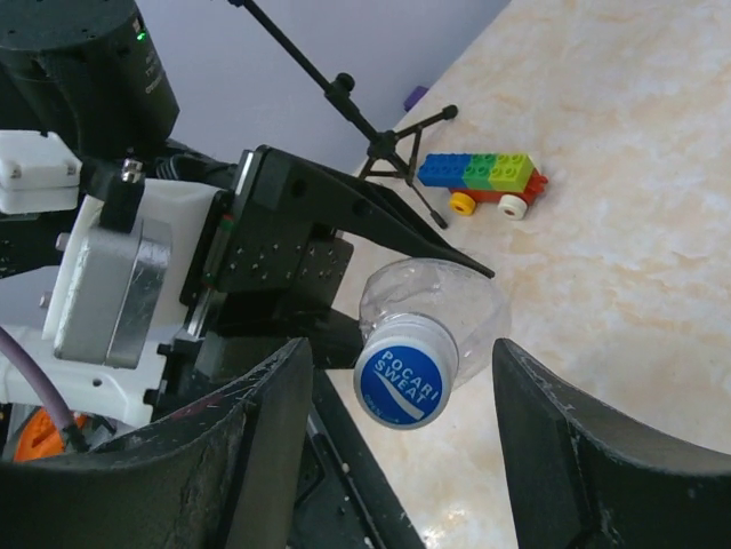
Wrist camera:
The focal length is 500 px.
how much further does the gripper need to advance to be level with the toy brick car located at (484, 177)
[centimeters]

30.9 centimeters

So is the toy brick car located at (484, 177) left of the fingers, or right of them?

right

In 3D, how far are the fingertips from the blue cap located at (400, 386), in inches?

0.5 inches

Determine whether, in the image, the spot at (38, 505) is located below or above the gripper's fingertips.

below

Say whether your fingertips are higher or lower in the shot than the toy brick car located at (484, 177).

lower

